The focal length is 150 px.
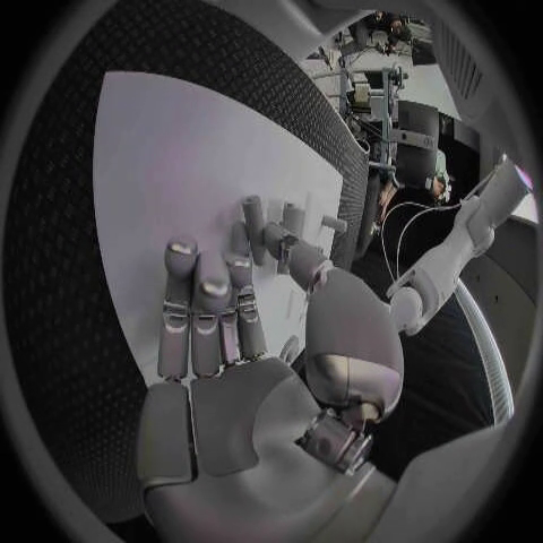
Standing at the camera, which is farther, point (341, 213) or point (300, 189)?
point (341, 213)

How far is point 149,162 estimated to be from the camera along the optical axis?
71mm

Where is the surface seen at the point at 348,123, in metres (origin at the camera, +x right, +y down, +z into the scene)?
(0.611, -0.898, 0.869)

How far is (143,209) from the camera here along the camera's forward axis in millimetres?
77

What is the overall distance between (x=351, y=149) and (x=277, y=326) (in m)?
0.392

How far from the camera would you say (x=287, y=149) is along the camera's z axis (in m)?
0.158

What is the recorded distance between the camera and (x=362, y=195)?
51.2cm

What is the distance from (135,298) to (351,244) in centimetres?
62.2

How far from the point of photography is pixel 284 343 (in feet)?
0.968

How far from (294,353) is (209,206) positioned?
29.3cm

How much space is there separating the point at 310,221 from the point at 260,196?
0.113m

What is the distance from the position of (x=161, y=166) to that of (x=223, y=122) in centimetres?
5.7

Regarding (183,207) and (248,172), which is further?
(248,172)

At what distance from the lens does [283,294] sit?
0.235 meters

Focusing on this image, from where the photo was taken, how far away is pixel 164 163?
0.079 m

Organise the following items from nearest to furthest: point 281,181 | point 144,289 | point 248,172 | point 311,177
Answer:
point 144,289
point 248,172
point 281,181
point 311,177

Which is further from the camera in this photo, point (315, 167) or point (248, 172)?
point (315, 167)

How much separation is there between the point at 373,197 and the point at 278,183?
1.356 metres

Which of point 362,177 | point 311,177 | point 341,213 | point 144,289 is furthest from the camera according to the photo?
point 362,177

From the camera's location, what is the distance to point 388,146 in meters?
0.748

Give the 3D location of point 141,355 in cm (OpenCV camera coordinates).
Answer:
(-11.0, 6.0, 9.6)

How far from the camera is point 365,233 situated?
1221 mm

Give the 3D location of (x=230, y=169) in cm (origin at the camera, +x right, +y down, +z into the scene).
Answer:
(-3.3, -6.9, 11.6)
